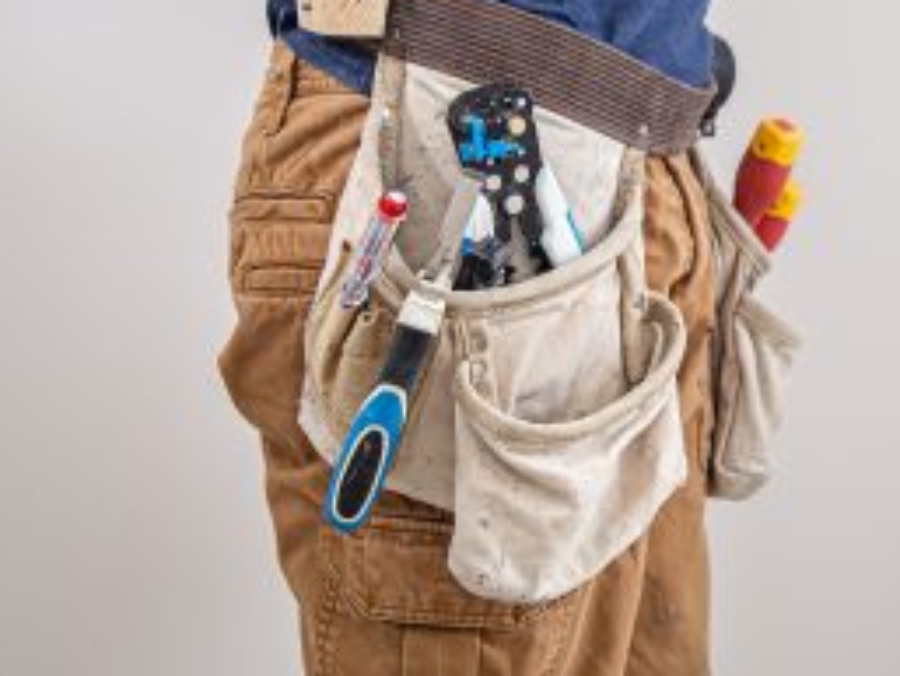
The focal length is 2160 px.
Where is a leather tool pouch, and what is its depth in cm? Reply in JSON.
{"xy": [506, 355], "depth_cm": 121.3}
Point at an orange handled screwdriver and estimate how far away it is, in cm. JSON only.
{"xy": [765, 169], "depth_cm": 149.8}
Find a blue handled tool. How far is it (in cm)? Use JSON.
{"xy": [383, 415], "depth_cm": 118.3}
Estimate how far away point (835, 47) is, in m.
1.970
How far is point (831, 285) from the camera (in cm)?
199.6
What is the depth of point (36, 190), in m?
1.692
